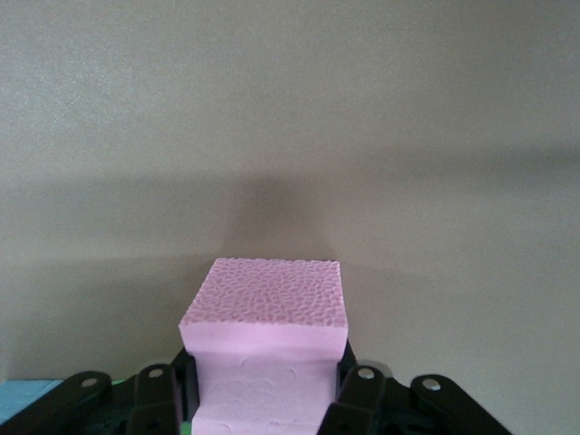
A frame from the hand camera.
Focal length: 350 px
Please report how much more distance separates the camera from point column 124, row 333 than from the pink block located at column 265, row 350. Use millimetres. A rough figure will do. 67 millimetres
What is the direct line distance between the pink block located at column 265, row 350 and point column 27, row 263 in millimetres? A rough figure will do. 142 millimetres
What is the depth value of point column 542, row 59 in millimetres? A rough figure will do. 145 millimetres
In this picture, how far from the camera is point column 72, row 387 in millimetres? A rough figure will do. 104 millimetres
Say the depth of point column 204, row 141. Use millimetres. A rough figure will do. 160 millimetres
